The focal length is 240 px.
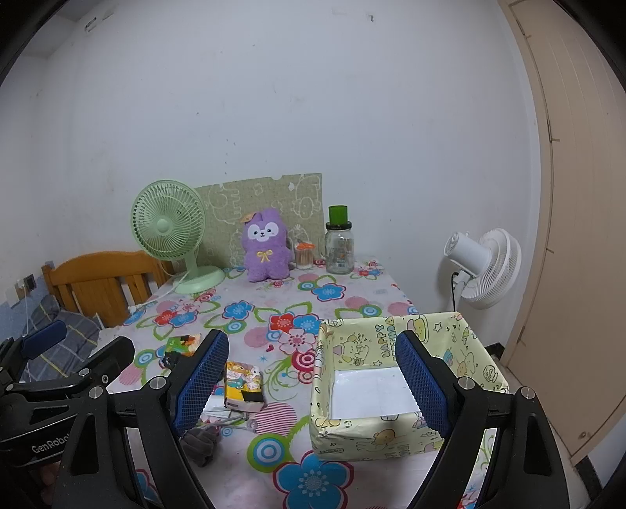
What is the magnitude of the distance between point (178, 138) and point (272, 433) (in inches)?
33.15

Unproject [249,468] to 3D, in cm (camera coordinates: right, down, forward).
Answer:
(-7.0, 22.6, 19.6)

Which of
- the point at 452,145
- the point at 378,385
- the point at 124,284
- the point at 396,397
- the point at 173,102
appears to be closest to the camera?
the point at 396,397

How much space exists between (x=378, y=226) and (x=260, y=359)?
58.9 cm

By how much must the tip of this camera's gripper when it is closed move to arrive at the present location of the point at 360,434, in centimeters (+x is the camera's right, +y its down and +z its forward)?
(3.9, 9.7, 3.0)

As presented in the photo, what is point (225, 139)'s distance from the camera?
0.65 metres

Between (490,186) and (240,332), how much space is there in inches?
40.06

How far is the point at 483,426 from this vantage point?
4.7 centimetres

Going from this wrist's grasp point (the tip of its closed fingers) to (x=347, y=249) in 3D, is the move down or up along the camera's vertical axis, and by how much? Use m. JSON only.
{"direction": "up", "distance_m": 0.089}

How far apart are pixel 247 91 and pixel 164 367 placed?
783mm

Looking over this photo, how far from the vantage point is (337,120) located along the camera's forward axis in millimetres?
650

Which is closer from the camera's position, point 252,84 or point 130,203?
point 252,84

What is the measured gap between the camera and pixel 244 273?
735mm

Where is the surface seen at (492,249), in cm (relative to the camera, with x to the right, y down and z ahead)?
(60.1, -6.2, 63.2)

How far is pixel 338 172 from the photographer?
714 millimetres

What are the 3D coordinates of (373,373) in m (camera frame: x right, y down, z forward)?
(0.089, 0.150, 0.313)

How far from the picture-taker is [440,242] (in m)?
0.81

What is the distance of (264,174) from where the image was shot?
0.70 m

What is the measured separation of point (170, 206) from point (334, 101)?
574 millimetres

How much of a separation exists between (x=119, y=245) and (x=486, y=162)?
1493mm

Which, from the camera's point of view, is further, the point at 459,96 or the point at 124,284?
the point at 124,284

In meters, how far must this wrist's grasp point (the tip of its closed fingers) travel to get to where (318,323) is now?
0.35

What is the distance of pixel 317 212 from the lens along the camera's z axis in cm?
75.9

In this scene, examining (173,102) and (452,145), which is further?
(452,145)

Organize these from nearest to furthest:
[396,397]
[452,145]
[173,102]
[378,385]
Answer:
[396,397] → [378,385] → [173,102] → [452,145]

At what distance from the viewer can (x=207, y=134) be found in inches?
25.09

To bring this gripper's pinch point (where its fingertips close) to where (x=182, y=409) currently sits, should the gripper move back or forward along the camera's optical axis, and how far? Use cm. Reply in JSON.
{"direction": "back", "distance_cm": 6.8}
